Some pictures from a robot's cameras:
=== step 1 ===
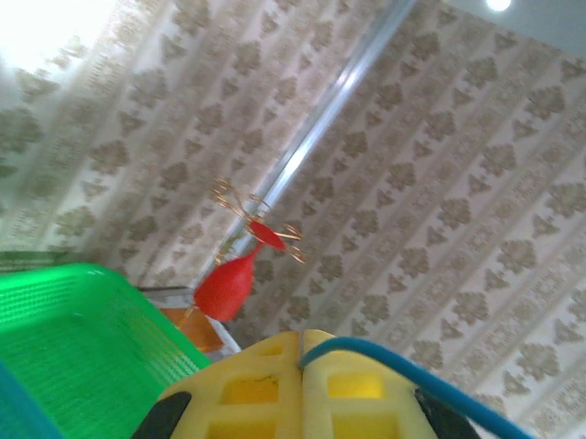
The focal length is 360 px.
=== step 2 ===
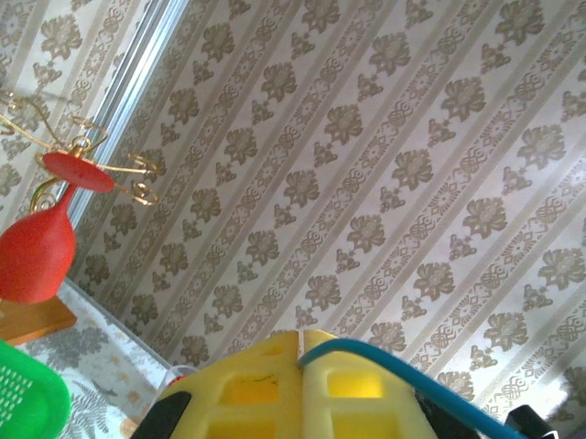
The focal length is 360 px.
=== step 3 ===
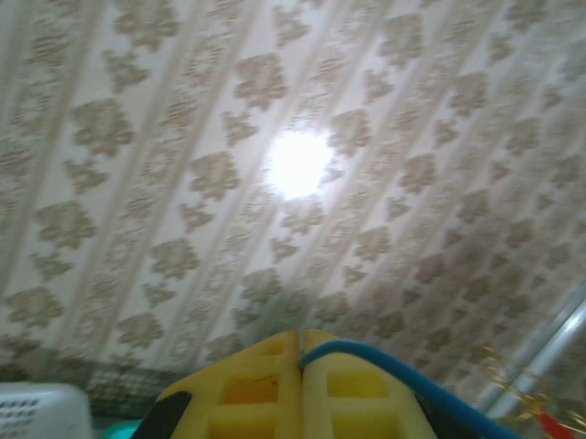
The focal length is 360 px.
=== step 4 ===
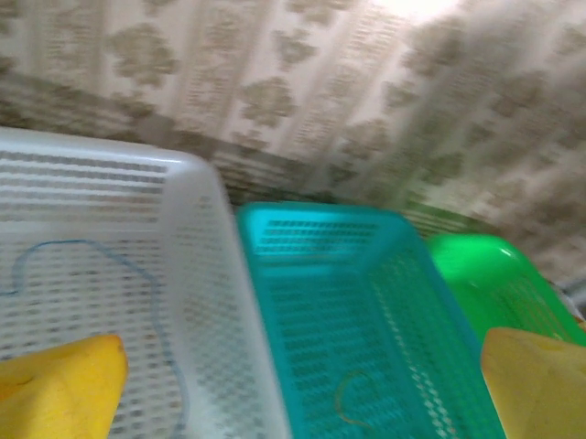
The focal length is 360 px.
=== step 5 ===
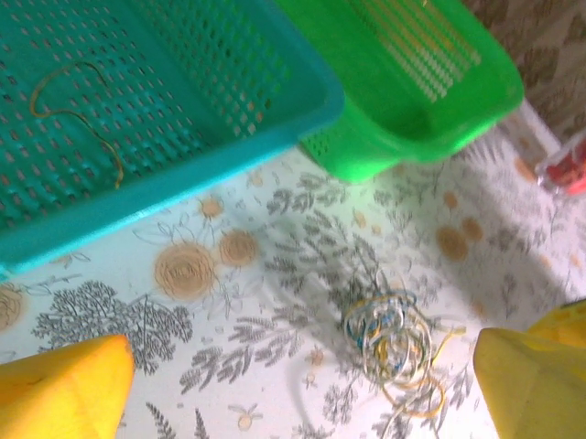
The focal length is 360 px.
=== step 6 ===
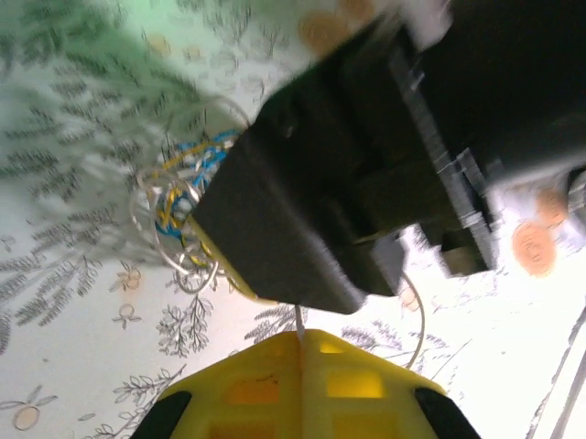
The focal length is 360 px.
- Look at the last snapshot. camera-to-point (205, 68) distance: 0.204 m
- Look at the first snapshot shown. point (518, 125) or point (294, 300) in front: Point (518, 125)
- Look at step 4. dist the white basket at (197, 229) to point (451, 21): 0.341 m
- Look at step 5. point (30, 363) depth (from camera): 0.076 m
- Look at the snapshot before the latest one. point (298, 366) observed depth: 0.245 m
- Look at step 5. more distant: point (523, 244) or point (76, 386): Point (523, 244)
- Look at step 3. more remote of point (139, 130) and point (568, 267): Point (568, 267)
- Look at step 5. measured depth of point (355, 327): 0.272 m
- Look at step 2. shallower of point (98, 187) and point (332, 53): Point (98, 187)
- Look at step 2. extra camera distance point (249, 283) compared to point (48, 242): 0.285 m
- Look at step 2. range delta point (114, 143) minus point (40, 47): 0.197 m
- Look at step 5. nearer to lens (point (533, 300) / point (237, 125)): Point (237, 125)
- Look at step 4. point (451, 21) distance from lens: 0.369 m
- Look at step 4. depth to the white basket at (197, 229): 0.366 m
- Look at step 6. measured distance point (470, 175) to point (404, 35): 0.038 m
